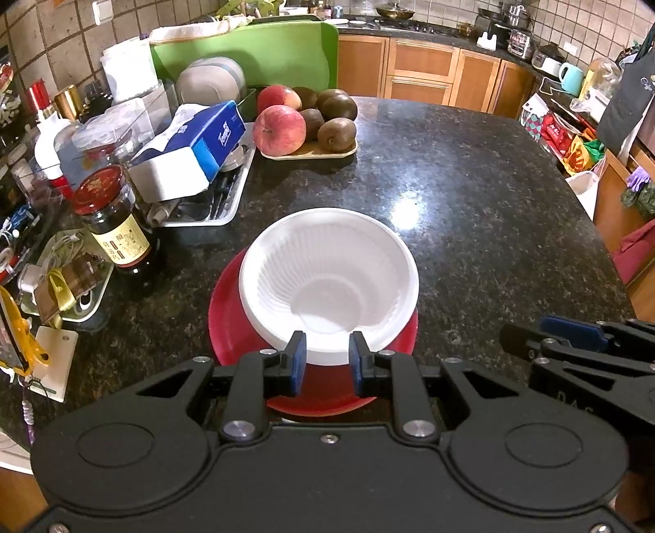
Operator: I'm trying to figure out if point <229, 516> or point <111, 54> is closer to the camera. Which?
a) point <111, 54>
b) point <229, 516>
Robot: b
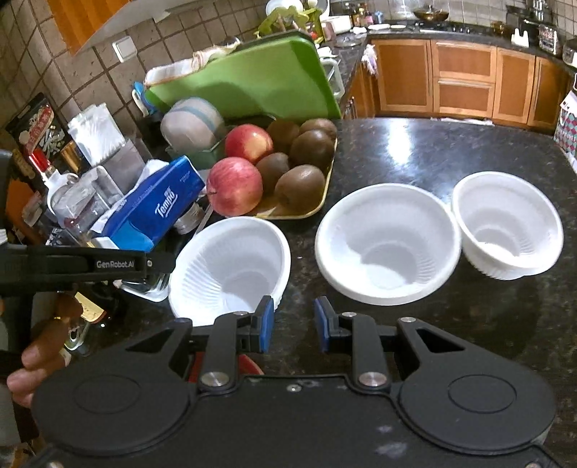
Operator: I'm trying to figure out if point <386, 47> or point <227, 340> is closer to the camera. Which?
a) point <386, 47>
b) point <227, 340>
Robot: b
